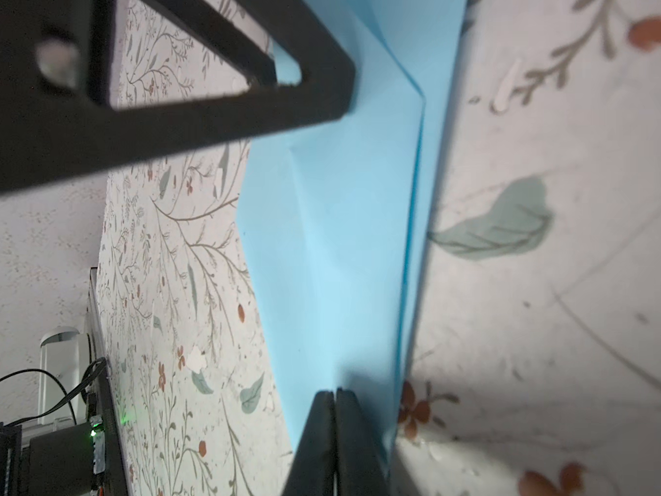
The estimated depth of the spot at <87, 416> from the camera is 0.403 m.
Looking through the camera, the spot at <391, 349> is about 0.088 m away.
The depth offset of the spot at <384, 217> relative to the spot at <515, 218> is 0.022 m.
